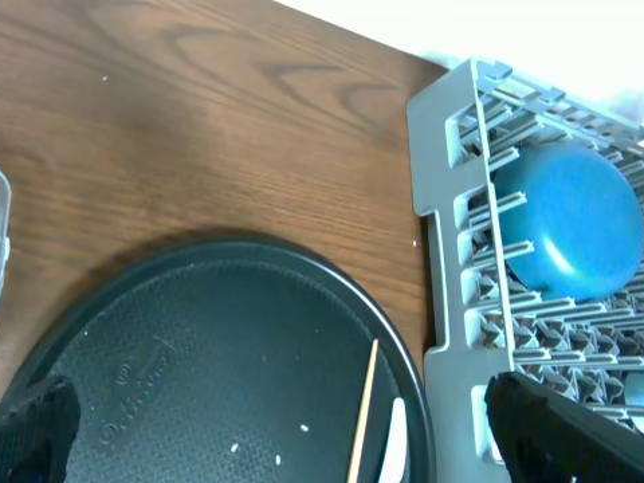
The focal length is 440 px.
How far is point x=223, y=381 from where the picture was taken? 35.2 centimetres.
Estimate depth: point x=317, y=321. 41.0 centimetres.
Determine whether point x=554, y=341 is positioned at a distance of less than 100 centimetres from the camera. Yes.
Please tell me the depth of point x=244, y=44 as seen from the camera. 46.3 centimetres.
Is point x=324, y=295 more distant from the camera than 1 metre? No.
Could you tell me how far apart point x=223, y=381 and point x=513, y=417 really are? 29.8 centimetres.
